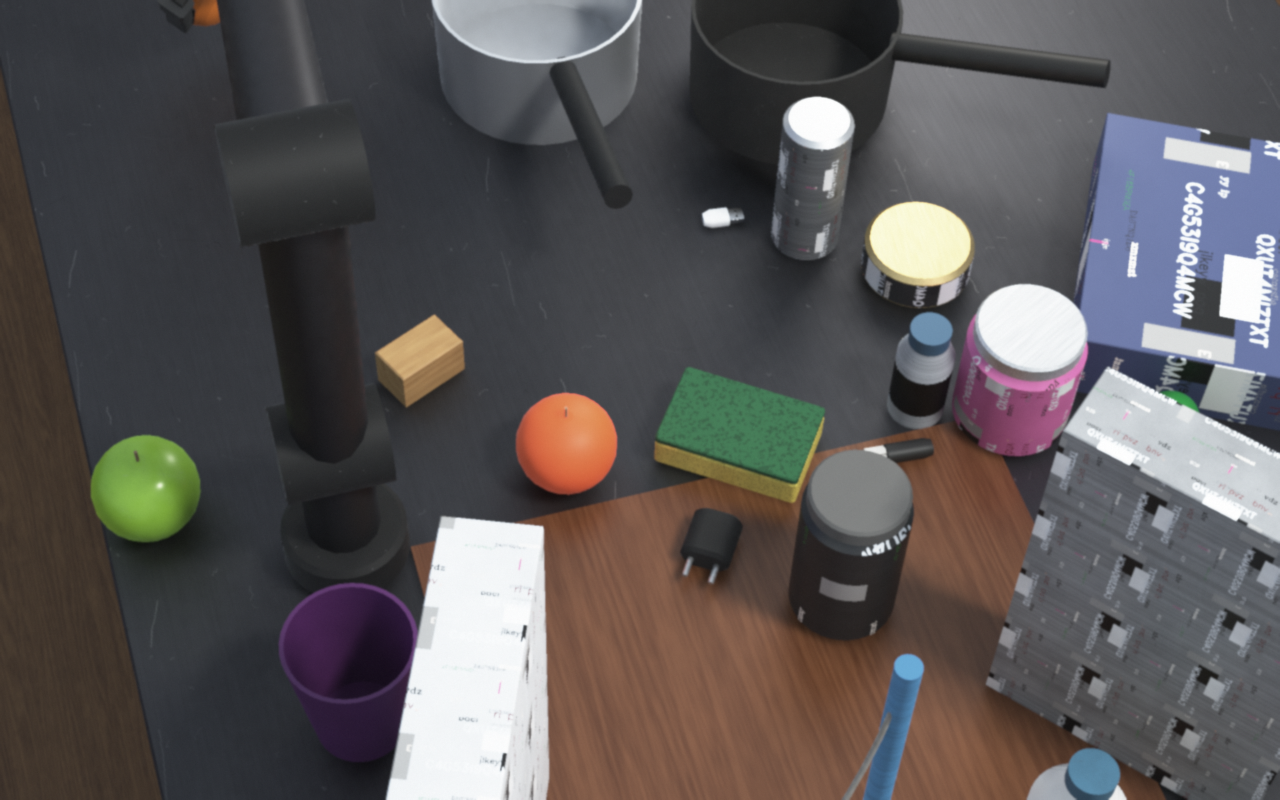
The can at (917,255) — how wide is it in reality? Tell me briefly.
Roughly 8 centimeters.
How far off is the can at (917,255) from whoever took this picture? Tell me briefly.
Looks like 167 centimeters.
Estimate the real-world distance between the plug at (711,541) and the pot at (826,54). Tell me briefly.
Roughly 52 centimeters.
